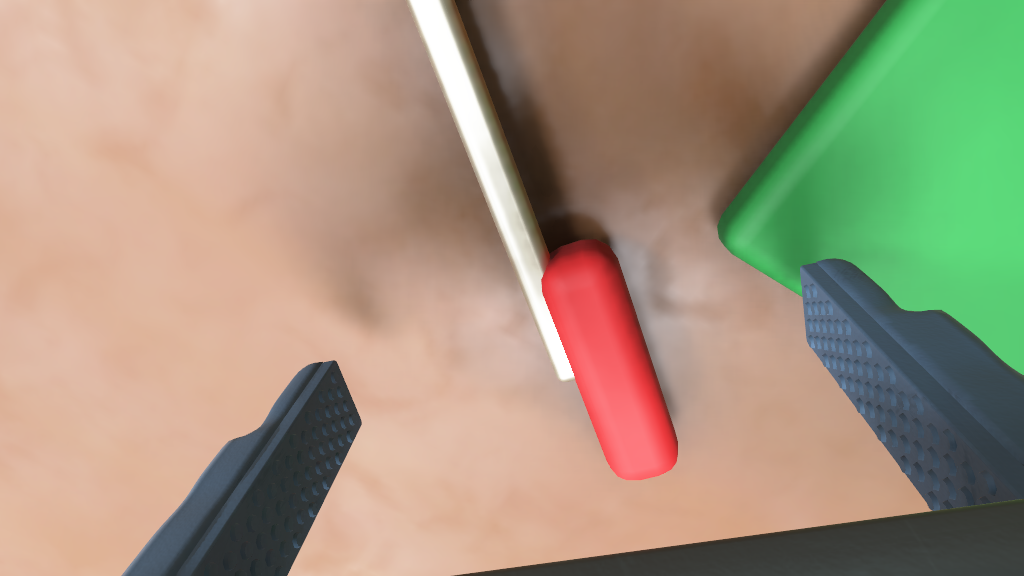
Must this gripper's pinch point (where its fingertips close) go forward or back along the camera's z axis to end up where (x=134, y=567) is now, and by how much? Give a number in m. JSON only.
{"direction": "back", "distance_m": 0.051}

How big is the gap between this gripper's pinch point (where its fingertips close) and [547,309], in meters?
0.020

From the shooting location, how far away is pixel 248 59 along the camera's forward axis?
0.541 ft

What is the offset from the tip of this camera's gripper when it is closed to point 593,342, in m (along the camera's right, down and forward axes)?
(0.009, -0.001, 0.014)

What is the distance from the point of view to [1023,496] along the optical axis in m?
0.071

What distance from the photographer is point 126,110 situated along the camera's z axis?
17.3 cm

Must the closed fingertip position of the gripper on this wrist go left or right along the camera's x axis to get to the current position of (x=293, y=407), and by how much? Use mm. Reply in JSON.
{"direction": "left", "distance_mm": 60}

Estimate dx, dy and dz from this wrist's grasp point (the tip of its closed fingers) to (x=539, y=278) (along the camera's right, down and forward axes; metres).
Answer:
(-0.005, -0.018, 0.014)

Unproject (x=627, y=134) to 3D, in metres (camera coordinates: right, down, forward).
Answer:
(0.030, -0.040, 0.165)

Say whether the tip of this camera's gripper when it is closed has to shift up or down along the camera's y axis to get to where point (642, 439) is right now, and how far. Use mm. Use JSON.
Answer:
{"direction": "down", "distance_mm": 28}

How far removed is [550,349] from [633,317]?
0.025 meters

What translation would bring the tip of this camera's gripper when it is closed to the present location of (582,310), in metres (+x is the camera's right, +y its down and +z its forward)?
(0.006, -0.009, 0.010)

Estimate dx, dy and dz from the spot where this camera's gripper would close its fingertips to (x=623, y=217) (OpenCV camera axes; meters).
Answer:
(0.019, -0.035, 0.022)

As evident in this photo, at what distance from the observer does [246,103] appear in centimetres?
16.9

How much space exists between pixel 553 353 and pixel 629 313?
0.96 inches

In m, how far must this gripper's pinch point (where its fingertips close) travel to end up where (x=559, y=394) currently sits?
0.050

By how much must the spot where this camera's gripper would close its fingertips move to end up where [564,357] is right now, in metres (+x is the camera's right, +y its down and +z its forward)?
(0.002, 0.004, 0.023)

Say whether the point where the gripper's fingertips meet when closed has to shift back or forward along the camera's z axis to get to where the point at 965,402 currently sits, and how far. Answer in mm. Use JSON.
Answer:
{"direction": "back", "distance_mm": 65}

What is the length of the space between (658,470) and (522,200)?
8.8 centimetres

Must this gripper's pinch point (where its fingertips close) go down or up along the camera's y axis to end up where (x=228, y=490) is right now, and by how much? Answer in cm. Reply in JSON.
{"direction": "down", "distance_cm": 2.2}
